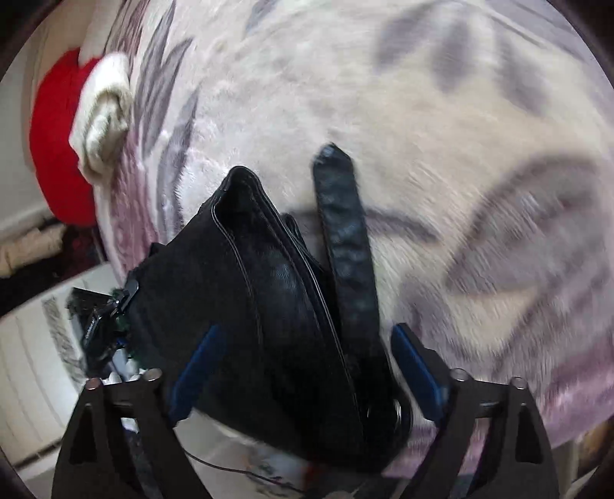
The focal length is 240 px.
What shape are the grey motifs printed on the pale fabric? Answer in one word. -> Leaf-shaped
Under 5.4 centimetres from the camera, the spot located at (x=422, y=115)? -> No
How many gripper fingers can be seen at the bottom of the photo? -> There are two gripper fingers.
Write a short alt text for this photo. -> A robot gripper reaches towards a dark, folded item lying on pale fabric with a leafy print.
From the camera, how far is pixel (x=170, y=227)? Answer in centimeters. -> 31.4
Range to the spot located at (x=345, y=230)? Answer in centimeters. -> 14.9
